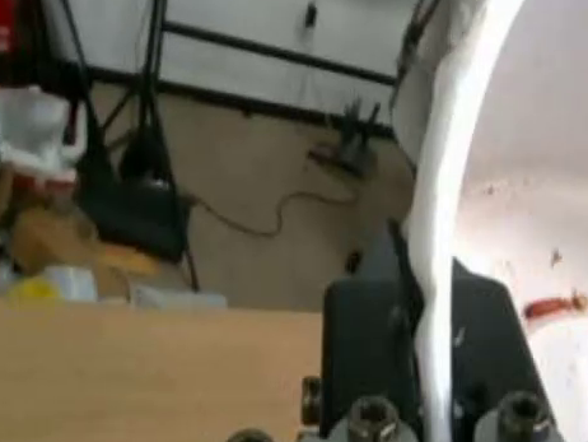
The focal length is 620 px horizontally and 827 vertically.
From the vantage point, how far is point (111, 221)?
6.517ft

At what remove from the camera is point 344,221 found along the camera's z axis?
265.6 cm

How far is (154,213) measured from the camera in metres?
2.067

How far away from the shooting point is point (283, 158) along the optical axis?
9.418 feet

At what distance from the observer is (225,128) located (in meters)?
2.915

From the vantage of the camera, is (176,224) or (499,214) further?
(176,224)

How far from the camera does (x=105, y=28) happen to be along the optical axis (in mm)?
2741

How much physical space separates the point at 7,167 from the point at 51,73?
0.961m

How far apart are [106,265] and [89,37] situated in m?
1.138

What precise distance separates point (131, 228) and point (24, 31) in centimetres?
85.6

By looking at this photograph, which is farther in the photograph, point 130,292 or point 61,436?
point 130,292

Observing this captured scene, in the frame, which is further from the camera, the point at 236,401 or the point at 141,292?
the point at 141,292

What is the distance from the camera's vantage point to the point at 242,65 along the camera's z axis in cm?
295.6

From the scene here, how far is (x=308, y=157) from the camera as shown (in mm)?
2972

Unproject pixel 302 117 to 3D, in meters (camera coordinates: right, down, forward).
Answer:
(0.050, -0.386, 3.135)

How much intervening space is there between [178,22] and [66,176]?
1200 millimetres

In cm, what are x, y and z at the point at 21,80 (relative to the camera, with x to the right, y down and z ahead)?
(-100.5, -38.6, 240.1)

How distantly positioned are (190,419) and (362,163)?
2574 mm

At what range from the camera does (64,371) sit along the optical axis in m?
0.557

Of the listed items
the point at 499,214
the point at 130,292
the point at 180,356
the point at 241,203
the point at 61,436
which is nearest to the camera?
the point at 499,214

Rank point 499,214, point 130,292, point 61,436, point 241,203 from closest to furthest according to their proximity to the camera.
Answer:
point 499,214, point 61,436, point 130,292, point 241,203

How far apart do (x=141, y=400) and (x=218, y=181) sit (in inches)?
79.74

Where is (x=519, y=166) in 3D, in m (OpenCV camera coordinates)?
(0.084, -0.015, 0.222)
